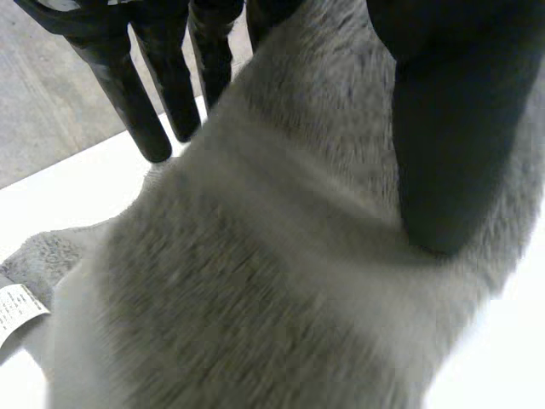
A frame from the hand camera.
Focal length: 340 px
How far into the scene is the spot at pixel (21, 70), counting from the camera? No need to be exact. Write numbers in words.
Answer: Fifty centimetres
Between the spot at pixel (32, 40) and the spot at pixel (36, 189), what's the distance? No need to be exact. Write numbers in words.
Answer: Twenty-four centimetres
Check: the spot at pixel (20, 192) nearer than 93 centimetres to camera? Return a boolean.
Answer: True
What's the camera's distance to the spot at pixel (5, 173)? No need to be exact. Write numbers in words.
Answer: Fifty-two centimetres
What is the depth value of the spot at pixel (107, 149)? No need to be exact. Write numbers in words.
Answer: Fifty-four centimetres
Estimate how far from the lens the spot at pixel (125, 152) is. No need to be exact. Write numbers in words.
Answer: Fifty centimetres
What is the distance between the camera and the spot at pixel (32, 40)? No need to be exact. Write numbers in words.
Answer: Fifty-one centimetres
